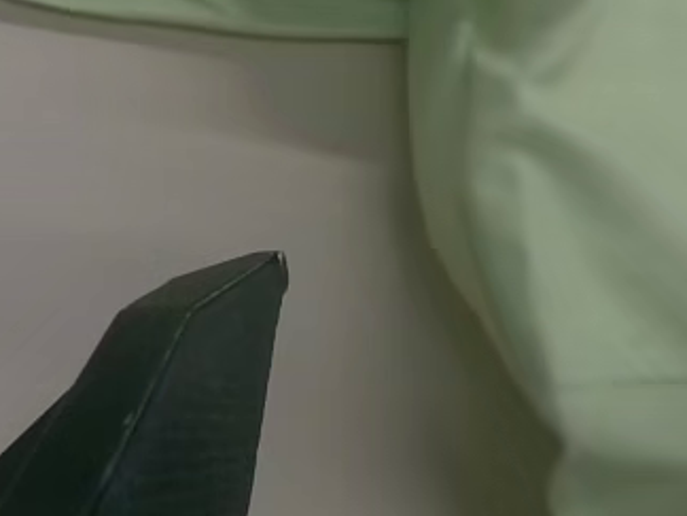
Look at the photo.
**Between pixel (153, 419) and pixel (611, 255), which is further from where the shot was taken? Use a full sentence.**
Looking at pixel (611, 255) and pixel (153, 419), the one further back is pixel (611, 255).

**Between pixel (187, 22) and pixel (565, 461), which is further from where the shot was taken? Use a full sentence.**
Looking at pixel (565, 461) and pixel (187, 22), the one further back is pixel (187, 22).

**Between pixel (200, 32) and pixel (628, 260), which is further from where the shot was taken? Use a full sentence.**
Looking at pixel (628, 260) and pixel (200, 32), the one further back is pixel (200, 32).

**What distance separates pixel (499, 173) from the camera, in m? A rough figure will do. Use a full sentence.**
The camera depth at pixel (499, 173) is 0.12 metres.

**How far are pixel (187, 22) and pixel (153, 419) from each other, in m? A rough figure will do. Use a full sentence.**
Pixel (187, 22) and pixel (153, 419) are 0.14 metres apart.

